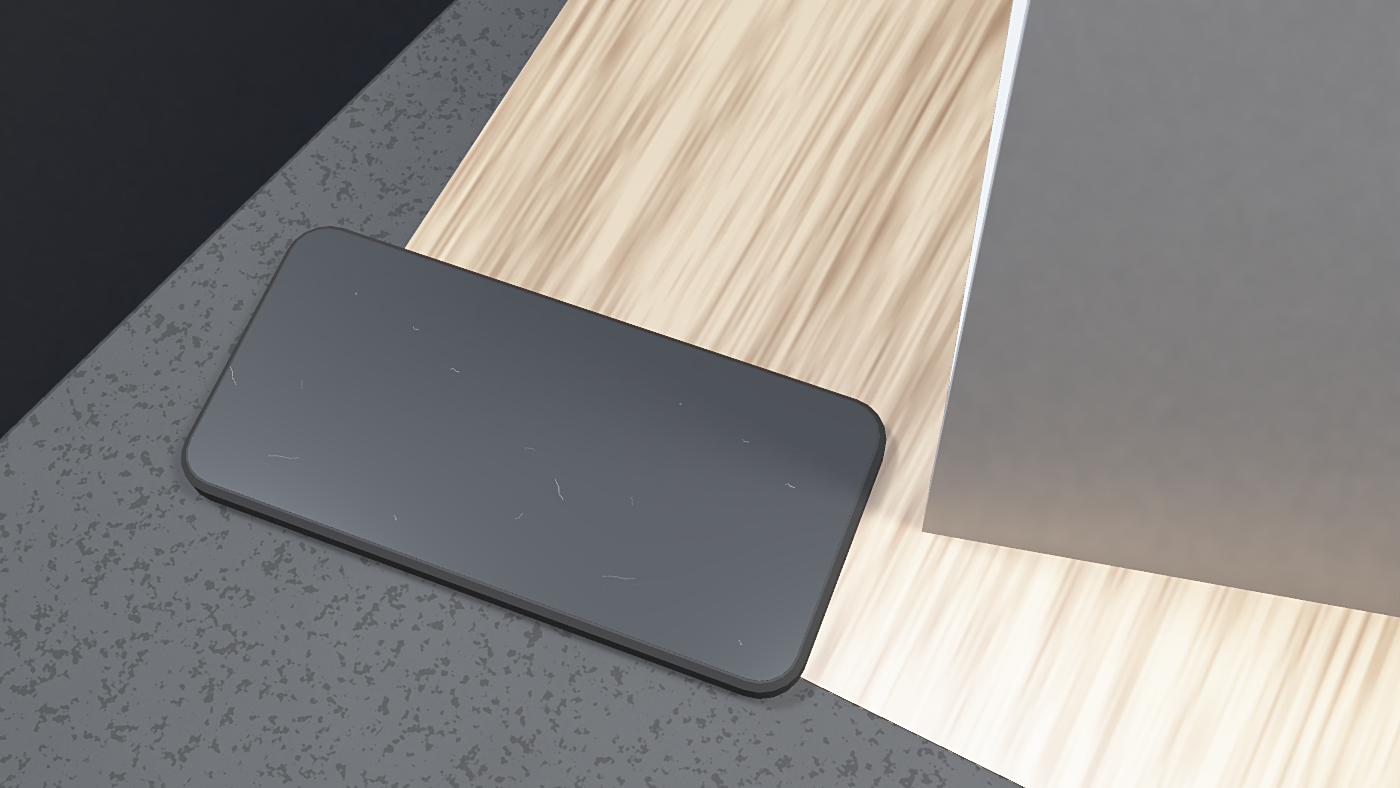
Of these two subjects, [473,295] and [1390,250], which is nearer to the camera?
[1390,250]

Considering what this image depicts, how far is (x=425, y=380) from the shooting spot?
0.43 m

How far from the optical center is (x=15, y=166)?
95.2 cm

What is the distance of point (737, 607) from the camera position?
1.325 feet

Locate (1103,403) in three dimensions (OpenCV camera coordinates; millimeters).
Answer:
(73, 2, 342)

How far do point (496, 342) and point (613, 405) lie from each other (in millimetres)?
31

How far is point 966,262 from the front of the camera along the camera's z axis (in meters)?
0.45

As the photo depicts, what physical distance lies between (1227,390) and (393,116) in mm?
229

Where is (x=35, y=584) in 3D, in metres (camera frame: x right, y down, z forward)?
(-0.147, 0.042, 0.421)

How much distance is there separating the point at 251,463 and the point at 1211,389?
0.21 meters

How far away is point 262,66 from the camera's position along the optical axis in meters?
1.07

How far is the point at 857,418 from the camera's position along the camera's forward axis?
0.42 m

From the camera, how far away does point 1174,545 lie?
0.40m

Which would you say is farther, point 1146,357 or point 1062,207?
point 1146,357

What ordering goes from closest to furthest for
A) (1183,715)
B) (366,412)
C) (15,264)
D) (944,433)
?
(944,433), (1183,715), (366,412), (15,264)

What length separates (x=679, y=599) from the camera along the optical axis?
40.5cm

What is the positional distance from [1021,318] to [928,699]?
0.11 meters
